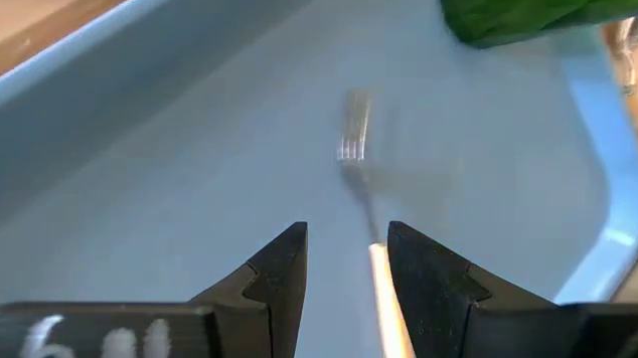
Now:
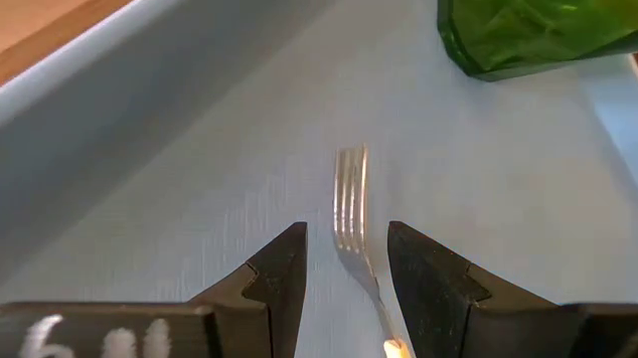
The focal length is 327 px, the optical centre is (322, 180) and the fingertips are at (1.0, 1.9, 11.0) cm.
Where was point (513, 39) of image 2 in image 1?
[496, 11]
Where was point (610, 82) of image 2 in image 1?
[582, 59]
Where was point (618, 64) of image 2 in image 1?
[588, 38]
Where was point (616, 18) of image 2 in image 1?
out of view
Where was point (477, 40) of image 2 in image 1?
[469, 10]
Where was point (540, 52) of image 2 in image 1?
[514, 21]
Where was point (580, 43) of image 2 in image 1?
[539, 13]
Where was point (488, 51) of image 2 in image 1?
[477, 20]
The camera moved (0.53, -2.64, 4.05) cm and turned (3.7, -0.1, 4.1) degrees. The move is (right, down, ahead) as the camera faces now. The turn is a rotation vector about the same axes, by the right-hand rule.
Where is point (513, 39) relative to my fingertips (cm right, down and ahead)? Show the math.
Same point in image 1: (496, 11)
Lens distortion: small
With the camera's turn undone = (496, 11) rotated by (-3.7, 0.1, -4.1) degrees = (480, 25)
Disparity in x = 480 - 513 = -33 px
Pixels from centre = 480 - 322 = 158 px
Depth = (focal length * move right - pixels from centre * move ahead) / disparity = (327 * 0.53 - 158 * 4.05) / (-33) = (173.31 - 639.9) / (-33) = -466.59 / (-33) = 14.1 cm
Right of the camera = (x - centre x) * depth / focal length = (513 - 322) * 14.1 / 327 = 8.2 cm
Down from the camera = (y - centre y) * depth / focal length = (39 - 180) * 14.1 / 327 = -6.1 cm
Offset = (right, down, depth) - fingertips = (8.2, -6.1, 14.1) - (1.0, 1.9, 11.0) = (7.2, -8.0, 3.1) cm
Is that point where the fingertips would close? no
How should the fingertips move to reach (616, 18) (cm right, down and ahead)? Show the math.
Same point in image 1: out of view, so can't triangulate
Depth ≈ 10.5 cm
Right of the camera = (x - centre x) * depth / focal length = (616 - 322) * 10.5 / 327 = 9.4 cm
Down from the camera = (y - centre y) * depth / focal length = (18 - 180) * 10.5 / 327 = -5.2 cm
Offset = (right, down, depth) - fingertips = (9.4, -5.2, 10.5) - (1.0, 1.9, 11.0) = (8.4, -7.1, -0.5) cm
Is that point where the fingertips would close? no
